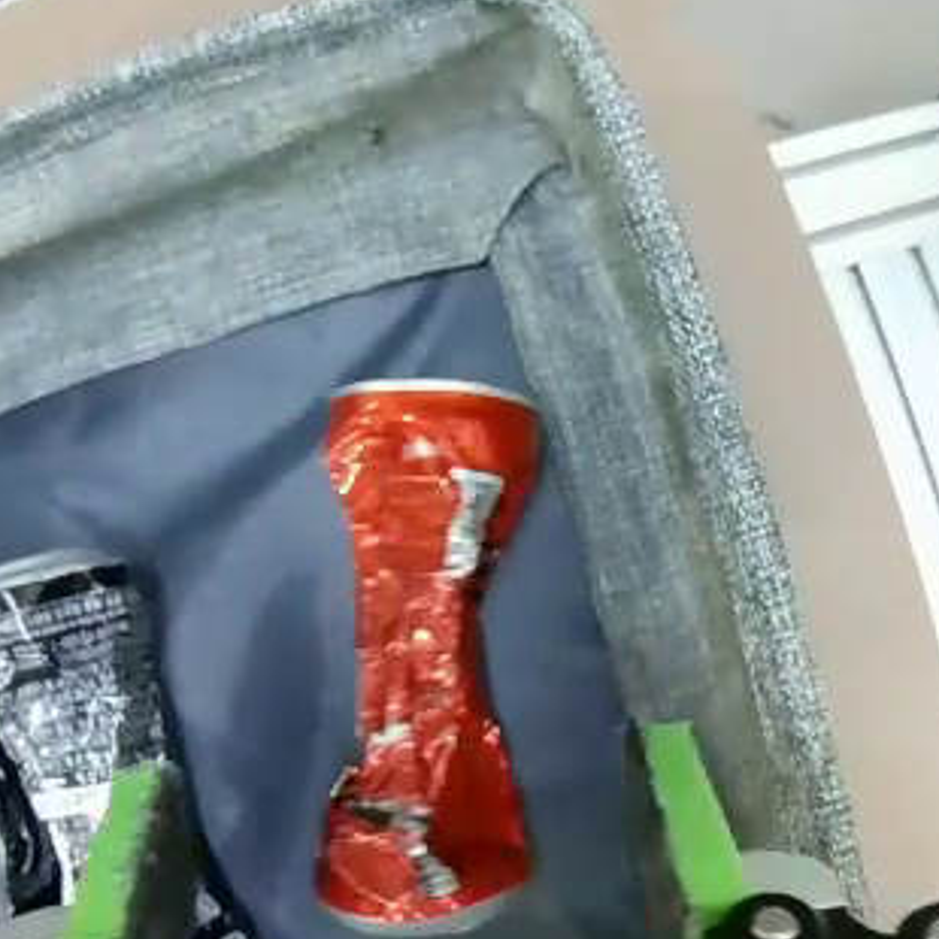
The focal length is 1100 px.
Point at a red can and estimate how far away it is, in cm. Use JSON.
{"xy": [431, 461], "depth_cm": 24.0}
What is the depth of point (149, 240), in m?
0.280
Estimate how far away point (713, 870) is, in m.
0.115
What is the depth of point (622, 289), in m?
0.256
